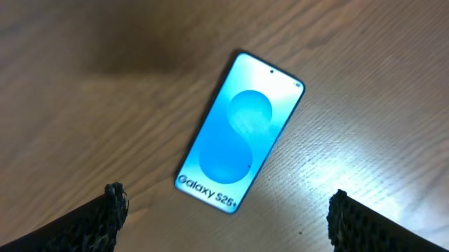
[request] Current distance from fingertips to the phone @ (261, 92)?
[reply] 14.2 centimetres.
